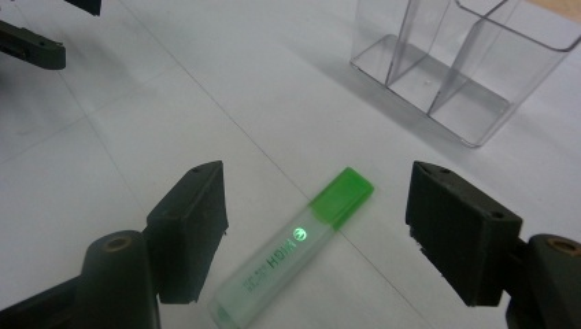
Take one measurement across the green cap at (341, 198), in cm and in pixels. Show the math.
Actual span ~ 2.3 cm
Edge pixels: (328, 185), (354, 211)
Span in pixels = sqrt((354 - 328)**2 + (211 - 185)**2) = 37 px
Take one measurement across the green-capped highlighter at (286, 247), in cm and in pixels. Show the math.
Actual span ~ 2.4 cm
Edge pixels: (274, 235), (304, 264)
Span in pixels = sqrt((304 - 274)**2 + (264 - 235)**2) = 42 px
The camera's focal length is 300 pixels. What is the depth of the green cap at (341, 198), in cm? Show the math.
Depth = focal length * actual span / span in pixels = 300 * 2.3 / 37 = 18.6 cm
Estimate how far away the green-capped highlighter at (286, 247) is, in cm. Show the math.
Depth = focal length * actual span / span in pixels = 300 * 2.4 / 42 = 17.1 cm
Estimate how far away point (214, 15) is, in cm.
31.0
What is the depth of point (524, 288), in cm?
6.3
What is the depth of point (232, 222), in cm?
19.8
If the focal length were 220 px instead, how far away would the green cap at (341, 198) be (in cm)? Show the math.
Depth = focal length * actual span / span in pixels = 220 * 2.3 / 37 = 13.7 cm
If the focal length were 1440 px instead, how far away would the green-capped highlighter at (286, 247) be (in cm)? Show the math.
Depth = focal length * actual span / span in pixels = 1440 * 2.4 / 42 = 82.3 cm
